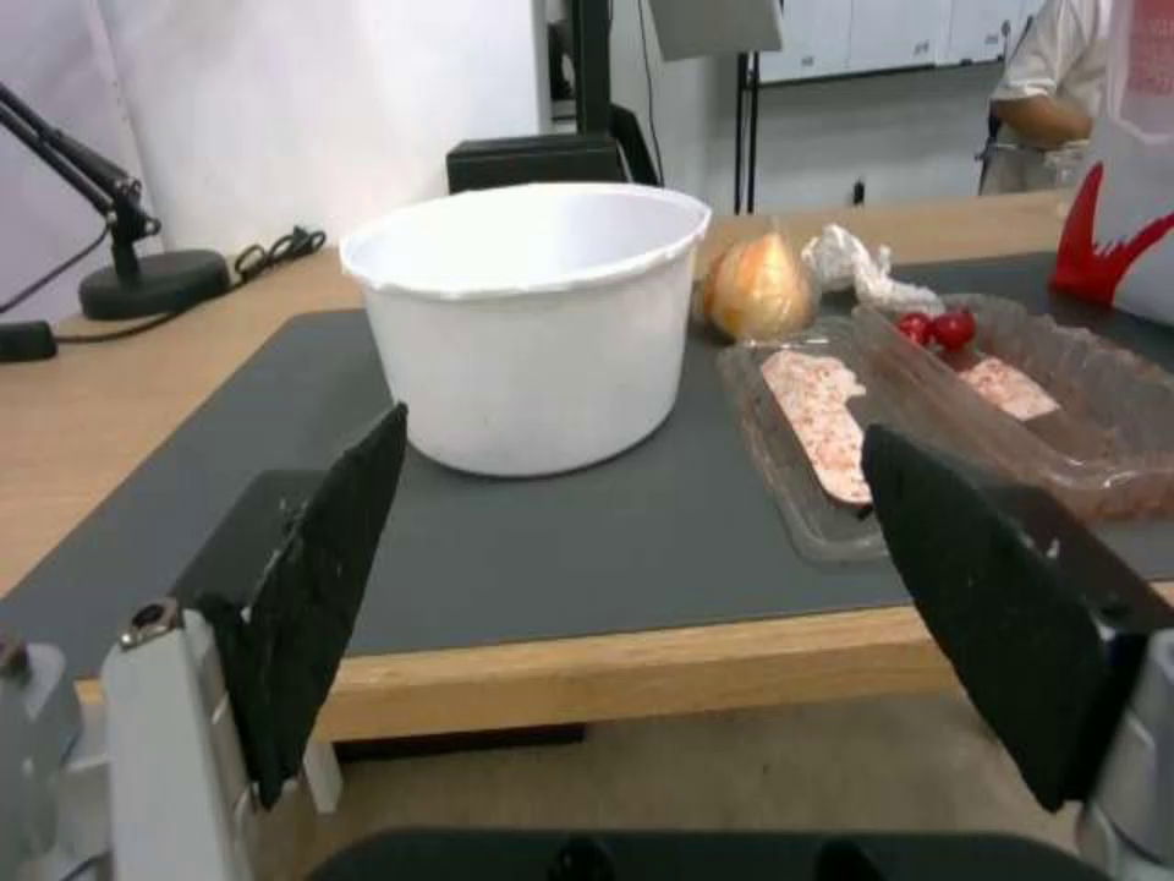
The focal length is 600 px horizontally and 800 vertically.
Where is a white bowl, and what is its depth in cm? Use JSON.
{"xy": [527, 307], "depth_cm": 27.9}
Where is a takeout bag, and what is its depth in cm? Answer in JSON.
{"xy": [1114, 261], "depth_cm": 44.4}
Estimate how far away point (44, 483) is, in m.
0.365
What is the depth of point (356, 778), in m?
1.133
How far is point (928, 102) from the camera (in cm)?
305.9
